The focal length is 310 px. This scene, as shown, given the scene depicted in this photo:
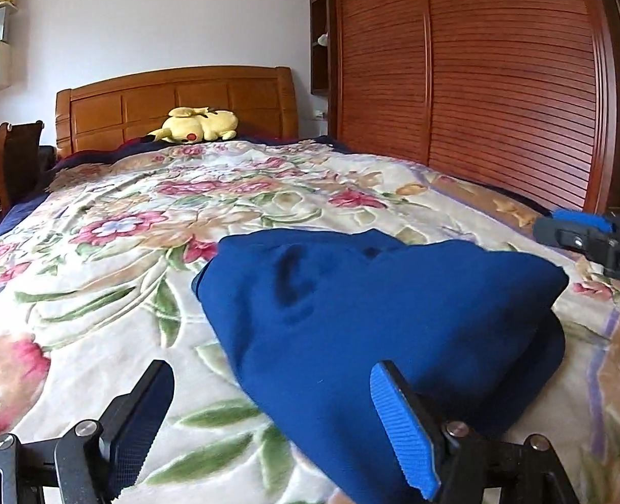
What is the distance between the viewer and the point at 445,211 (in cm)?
68.0

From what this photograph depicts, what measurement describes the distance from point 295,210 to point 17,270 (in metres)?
0.562

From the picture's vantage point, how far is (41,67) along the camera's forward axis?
42.78 inches

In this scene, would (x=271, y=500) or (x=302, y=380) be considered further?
(x=302, y=380)

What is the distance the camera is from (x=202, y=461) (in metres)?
0.166

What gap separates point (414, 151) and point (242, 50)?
1261mm

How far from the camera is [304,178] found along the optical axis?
949 millimetres

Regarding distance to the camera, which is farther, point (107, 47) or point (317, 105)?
point (317, 105)

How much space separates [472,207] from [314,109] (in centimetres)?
161.5

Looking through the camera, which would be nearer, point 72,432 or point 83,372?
point 72,432

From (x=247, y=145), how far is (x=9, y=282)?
125.3cm

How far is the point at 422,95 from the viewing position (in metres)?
1.079

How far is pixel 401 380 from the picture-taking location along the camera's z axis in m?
0.097

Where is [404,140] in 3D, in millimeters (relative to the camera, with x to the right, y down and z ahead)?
(406, -475, 1241)

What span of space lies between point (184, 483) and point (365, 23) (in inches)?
68.03

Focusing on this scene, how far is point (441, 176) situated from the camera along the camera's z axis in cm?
82.3

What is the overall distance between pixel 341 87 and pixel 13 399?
70.65 inches

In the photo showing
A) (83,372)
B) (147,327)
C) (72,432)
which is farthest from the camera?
(147,327)

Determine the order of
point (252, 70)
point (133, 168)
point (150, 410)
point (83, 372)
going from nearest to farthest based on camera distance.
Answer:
1. point (150, 410)
2. point (83, 372)
3. point (133, 168)
4. point (252, 70)

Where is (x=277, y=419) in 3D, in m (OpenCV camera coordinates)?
(-0.019, 0.109, 0.183)

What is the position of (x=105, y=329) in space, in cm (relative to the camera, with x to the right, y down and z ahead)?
(-21.6, 7.9, 27.5)

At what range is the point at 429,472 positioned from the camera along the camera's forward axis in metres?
0.060

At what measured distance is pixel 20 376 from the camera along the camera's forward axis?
18.8 cm
